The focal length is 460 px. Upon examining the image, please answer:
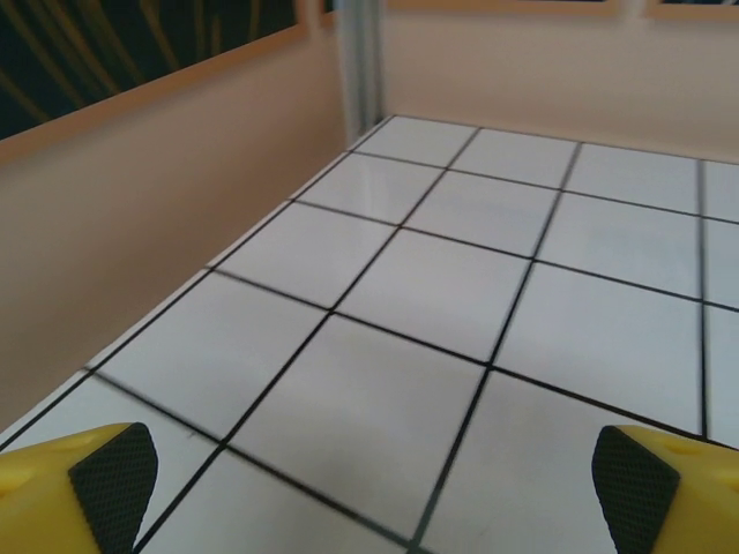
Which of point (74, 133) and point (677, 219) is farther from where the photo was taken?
point (677, 219)

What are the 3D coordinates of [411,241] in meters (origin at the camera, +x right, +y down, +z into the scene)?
(0.033, -0.028, 0.338)

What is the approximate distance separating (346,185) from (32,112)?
0.230 m

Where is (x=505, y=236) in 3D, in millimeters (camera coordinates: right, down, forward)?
(101, -32, 335)

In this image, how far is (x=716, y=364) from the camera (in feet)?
0.780

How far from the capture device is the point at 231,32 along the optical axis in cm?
35.5

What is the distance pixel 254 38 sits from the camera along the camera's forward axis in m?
0.378

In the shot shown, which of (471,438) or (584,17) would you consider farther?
(584,17)

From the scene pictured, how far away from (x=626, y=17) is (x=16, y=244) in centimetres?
48.7

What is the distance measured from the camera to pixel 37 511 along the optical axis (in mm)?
64

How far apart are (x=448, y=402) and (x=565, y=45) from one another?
0.368m

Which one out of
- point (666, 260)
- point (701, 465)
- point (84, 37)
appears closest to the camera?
point (701, 465)

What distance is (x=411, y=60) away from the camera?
49.9 cm

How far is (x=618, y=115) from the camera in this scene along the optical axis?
1.417 ft

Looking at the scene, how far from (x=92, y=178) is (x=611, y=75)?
438 mm

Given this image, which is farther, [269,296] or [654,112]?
[654,112]

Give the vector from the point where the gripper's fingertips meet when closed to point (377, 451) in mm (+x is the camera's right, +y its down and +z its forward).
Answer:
(3, 46, 120)

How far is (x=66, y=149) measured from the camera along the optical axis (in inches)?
10.48

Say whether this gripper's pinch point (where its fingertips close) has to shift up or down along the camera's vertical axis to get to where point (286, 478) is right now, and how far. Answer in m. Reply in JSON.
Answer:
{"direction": "down", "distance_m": 0.056}

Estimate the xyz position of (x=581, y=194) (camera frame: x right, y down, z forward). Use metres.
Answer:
(0.175, -0.070, 0.372)

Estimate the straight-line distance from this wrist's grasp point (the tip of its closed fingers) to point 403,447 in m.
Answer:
0.129

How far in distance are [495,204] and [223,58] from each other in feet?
0.798

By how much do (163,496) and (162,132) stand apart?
237 millimetres

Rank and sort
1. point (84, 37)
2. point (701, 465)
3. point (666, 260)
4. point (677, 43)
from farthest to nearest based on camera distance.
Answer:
point (677, 43) → point (666, 260) → point (84, 37) → point (701, 465)

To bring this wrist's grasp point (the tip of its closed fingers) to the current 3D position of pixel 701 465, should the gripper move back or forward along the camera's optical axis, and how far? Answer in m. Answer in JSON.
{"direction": "back", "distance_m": 0.022}

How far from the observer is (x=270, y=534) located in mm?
188

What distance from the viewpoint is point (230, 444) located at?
0.724 feet
